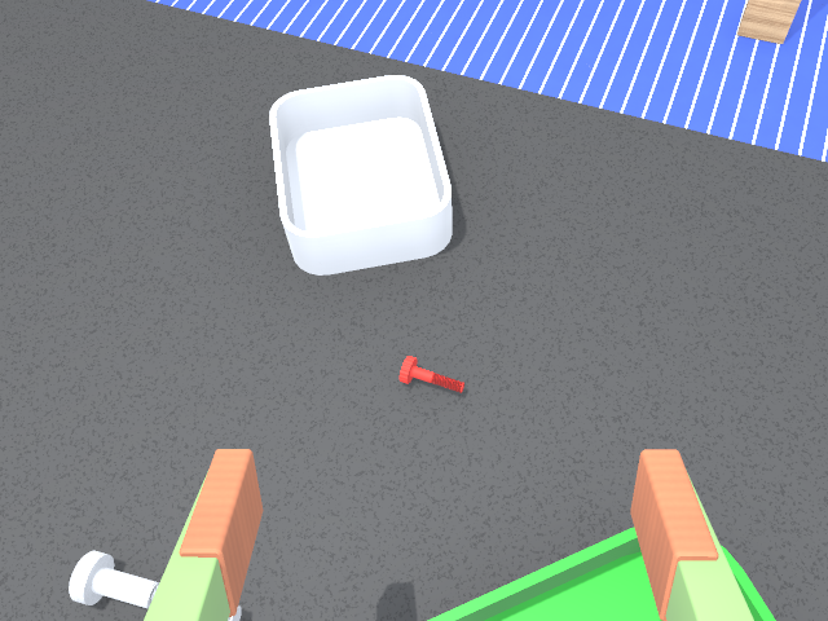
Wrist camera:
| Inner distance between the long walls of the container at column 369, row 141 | 2 inches |
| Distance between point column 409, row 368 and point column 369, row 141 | 5 inches |
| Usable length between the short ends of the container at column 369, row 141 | 3 inches |
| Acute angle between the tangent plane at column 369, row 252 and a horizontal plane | 90° |
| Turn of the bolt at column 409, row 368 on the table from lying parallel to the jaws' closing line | 21° |
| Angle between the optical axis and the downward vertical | 32° |
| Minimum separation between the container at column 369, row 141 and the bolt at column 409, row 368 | 2 inches |
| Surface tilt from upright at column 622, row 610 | 90° |
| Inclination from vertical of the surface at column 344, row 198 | 90° |
